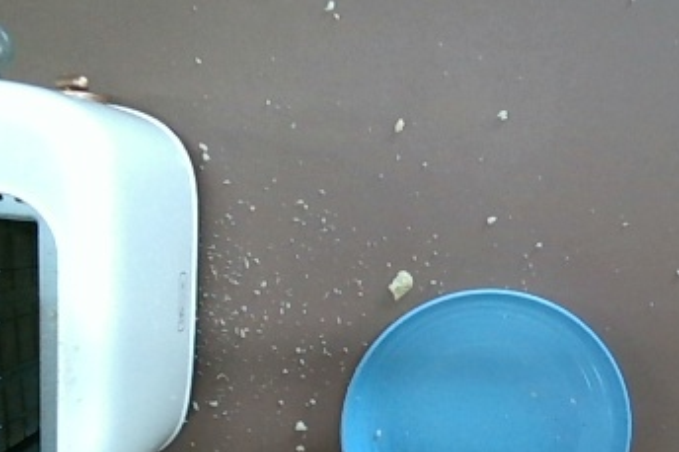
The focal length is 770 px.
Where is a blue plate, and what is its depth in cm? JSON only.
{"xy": [488, 411], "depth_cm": 53.7}
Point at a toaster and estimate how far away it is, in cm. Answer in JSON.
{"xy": [60, 192], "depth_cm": 34.7}
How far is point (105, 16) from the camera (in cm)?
48.2
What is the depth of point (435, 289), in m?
0.525
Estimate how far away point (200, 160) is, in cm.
50.1
